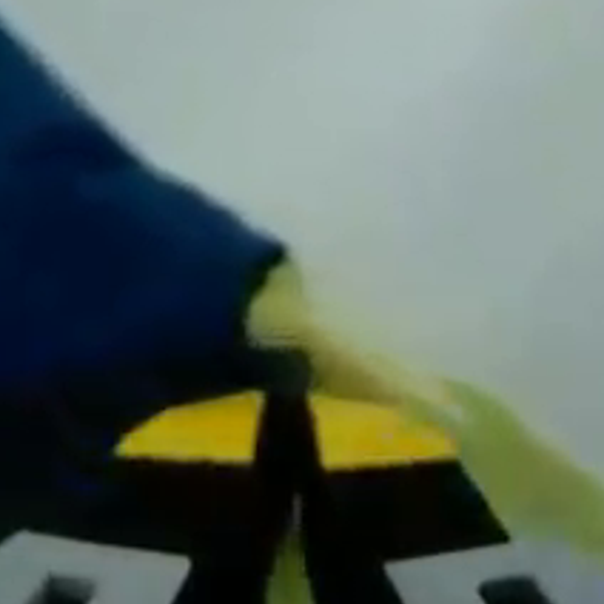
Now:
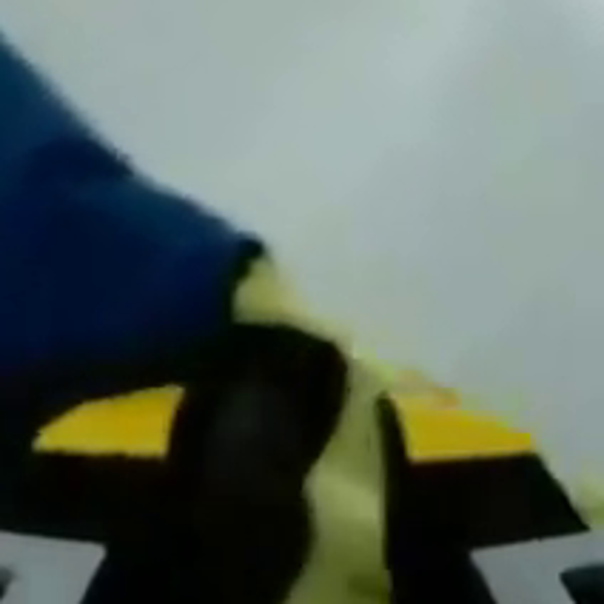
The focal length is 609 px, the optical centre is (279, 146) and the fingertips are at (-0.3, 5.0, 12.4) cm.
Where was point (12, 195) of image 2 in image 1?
[5, 191]
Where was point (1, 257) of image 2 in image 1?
out of view
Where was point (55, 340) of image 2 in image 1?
[54, 361]
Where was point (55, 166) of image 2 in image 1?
[50, 157]
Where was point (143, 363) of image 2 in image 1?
[160, 369]
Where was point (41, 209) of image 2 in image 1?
[37, 205]
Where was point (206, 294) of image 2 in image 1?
[218, 295]
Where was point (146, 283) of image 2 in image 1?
[154, 282]
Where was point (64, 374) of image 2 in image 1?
[72, 386]
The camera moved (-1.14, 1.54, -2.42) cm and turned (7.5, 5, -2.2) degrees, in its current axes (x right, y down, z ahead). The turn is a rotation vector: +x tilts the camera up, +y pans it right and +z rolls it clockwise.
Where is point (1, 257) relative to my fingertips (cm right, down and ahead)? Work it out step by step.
Same point in image 1: out of view, so can't triangulate
Depth: about 15.8 cm
Right of the camera: about -7.9 cm
Down from the camera: about 3.2 cm
From the fingertips = (right, down, depth) - fingertips = (-7.9, 3.2, 15.8) - (-0.3, 5.0, 12.4) = (-7.6, -1.8, 3.4) cm
Would closing now pinch that exact spot? no
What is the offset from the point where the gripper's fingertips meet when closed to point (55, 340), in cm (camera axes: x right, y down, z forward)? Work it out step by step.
Same point in image 1: (54, 361)
Lens distortion: significant, but it mostly cancels in the depth
Corrected for the turn = (54, 361) rotated by (-7.5, -5, 2.2) degrees = (-35, 455)
Shift in y = 455 - 340 = 115 px
Pixels from centre = 455 - 146 = 309 px
Depth = (focal length * move down - pixels from centre * move ahead) / shift = (609 * 1.54 - 309 * (-2.42)) / 115 = (937.86 - (-747.78)) / 115 = 1685.64 / 115 = 14.7 cm
Right of the camera: about -5.9 cm
Down from the camera: about 5.1 cm
From the fingertips = (right, down, depth) - fingertips = (-5.9, 5.1, 14.7) - (-0.3, 5.0, 12.4) = (-5.6, 0.1, 2.3) cm
Would closing now pinch that exact spot? no
